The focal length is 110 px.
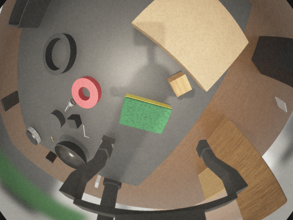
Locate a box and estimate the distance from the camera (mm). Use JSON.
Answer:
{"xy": [194, 36], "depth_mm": 149}

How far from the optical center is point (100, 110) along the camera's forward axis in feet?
0.830

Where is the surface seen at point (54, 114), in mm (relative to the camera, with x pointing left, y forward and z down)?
(259, 235, 13)

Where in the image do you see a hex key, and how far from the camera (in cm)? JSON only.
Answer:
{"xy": [84, 132], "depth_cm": 28.5}

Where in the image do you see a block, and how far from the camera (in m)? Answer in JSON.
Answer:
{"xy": [74, 121], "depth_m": 0.238}

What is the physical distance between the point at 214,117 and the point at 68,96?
1.508 meters

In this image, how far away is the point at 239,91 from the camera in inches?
42.56

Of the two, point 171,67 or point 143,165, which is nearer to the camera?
point 171,67

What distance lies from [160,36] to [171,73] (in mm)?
80

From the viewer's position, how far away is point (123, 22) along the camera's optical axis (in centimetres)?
16.4

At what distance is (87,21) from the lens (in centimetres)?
15.7

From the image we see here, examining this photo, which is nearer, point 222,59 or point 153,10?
point 153,10

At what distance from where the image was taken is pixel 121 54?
19.5cm

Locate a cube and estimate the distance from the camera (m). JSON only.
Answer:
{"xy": [179, 84], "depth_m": 0.190}

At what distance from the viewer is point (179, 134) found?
11.21 inches

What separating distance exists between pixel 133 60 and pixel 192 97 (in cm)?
15.2

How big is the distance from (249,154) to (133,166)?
1.167 metres

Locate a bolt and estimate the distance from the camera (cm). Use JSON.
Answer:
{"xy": [71, 104], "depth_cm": 22.6}

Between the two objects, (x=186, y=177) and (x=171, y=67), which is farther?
(x=186, y=177)

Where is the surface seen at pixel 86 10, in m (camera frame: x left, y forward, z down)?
(0.129, 0.143, -0.214)

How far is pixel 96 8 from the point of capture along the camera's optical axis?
0.474ft

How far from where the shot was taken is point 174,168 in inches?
69.55

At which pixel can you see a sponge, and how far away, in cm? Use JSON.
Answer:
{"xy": [144, 113], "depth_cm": 22.6}
